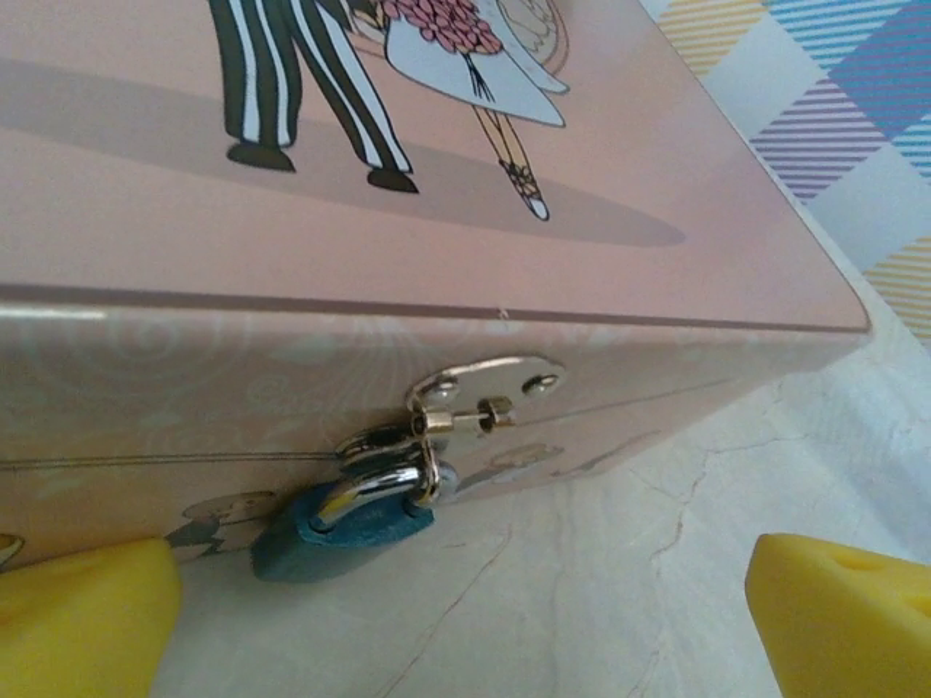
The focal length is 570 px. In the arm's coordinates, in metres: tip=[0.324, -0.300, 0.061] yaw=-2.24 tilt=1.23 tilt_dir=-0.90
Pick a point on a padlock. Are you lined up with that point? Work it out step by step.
Padlock: pixel (338, 532)
Going straight down, the gripper lands at: (355, 628)
Error right in the image ≈ -0.020 m
Error up in the image ≈ 0.004 m
Image right, in the arm's axes = (cos(yaw), sin(yaw)) = (cos(-2.24), sin(-2.24)) = (-0.620, -0.784)
Image up, in the arm's axes = (-sin(yaw), cos(yaw)) = (0.784, -0.620)
Move = error right * image right + error up * image up = -0.020 * (-0.620, -0.784) + 0.004 * (0.784, -0.620) = (0.016, 0.013) m
Target = tip + move = (0.324, -0.300) + (0.016, 0.013) = (0.340, -0.287) m
Distance to move = sqrt(0.016^2 + 0.013^2) = 0.021 m
Lined up (within 0.02 m)? 0.021 >= 0.02, so no
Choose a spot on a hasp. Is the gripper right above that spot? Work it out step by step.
Hasp: pixel (488, 384)
Going straight down, the gripper lands at: (355, 628)
Error right in the image ≈ -0.014 m (measured parallel to the ground, though from here the point appears right of the landing spot)
Error up in the image ≈ 0.012 m
Image right, in the arm's axes = (cos(yaw), sin(yaw)) = (cos(-2.24), sin(-2.24)) = (-0.620, -0.784)
Image up, in the arm's axes = (-sin(yaw), cos(yaw)) = (0.784, -0.620)
Move = error right * image right + error up * image up = -0.014 * (-0.620, -0.784) + 0.012 * (0.784, -0.620) = (0.018, 0.004) m
Target = tip + move = (0.324, -0.300) + (0.018, 0.004) = (0.342, -0.296) m
Distance to move = sqrt(0.018^2 + 0.004^2) = 0.018 m
Lined up (within 0.02 m)? 0.018 < 0.02, so yes
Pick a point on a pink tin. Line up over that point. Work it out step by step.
Pink tin: pixel (437, 262)
Going straight down, the gripper lands at: (355, 628)
Error right in the image ≈ -0.029 m (measured parallel to the ground, though from here the point appears right of the landing spot)
Error up in the image ≈ 0.017 m
Image right, in the arm's axes = (cos(yaw), sin(yaw)) = (cos(-2.24), sin(-2.24)) = (-0.620, -0.784)
Image up, in the arm's axes = (-sin(yaw), cos(yaw)) = (0.784, -0.620)
Move = error right * image right + error up * image up = -0.029 * (-0.620, -0.784) + 0.017 * (0.784, -0.620) = (0.031, 0.012) m
Target = tip + move = (0.324, -0.300) + (0.031, 0.012) = (0.355, -0.288) m
Distance to move = sqrt(0.031^2 + 0.012^2) = 0.033 m
Lined up before moving (within 0.02 m)? 0.033 >= 0.02, so no
